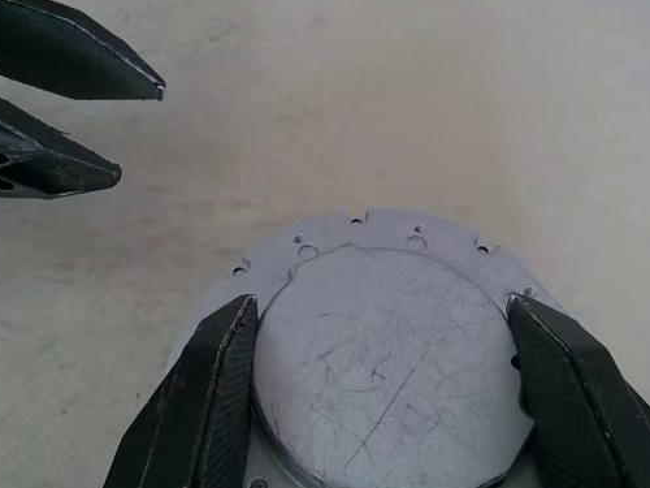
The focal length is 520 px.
far object the spot at pixel 573,391 vs the spot at pixel 290,230 ... The spot at pixel 290,230
deeper of the spot at pixel 256,46 and the spot at pixel 299,396 ... The spot at pixel 256,46
the spot at pixel 423,387 depth estimate ... 93mm
